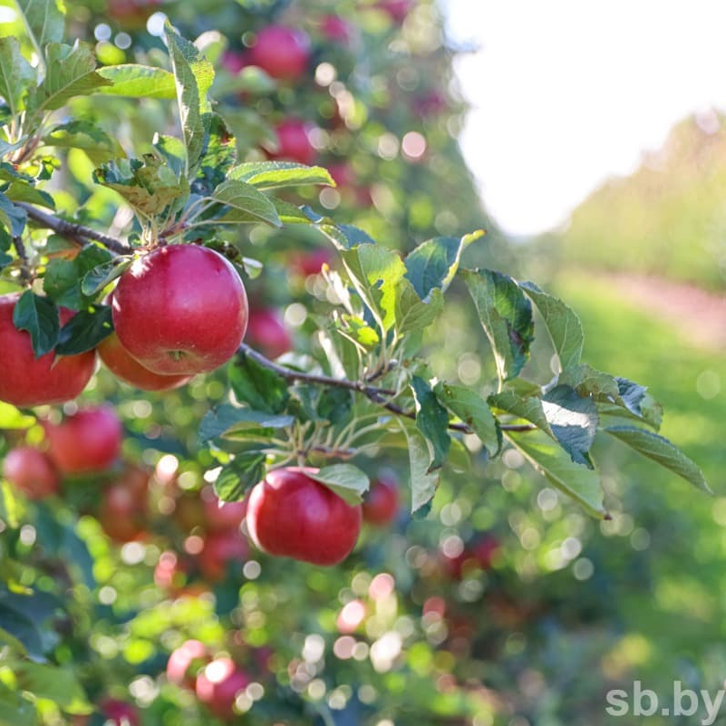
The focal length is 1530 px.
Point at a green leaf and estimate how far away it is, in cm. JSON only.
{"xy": [188, 94], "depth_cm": 83.4}
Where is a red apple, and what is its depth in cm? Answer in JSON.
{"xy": [180, 310], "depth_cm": 82.2}
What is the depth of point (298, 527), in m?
0.999
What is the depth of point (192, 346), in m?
0.839
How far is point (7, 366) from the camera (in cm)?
90.9
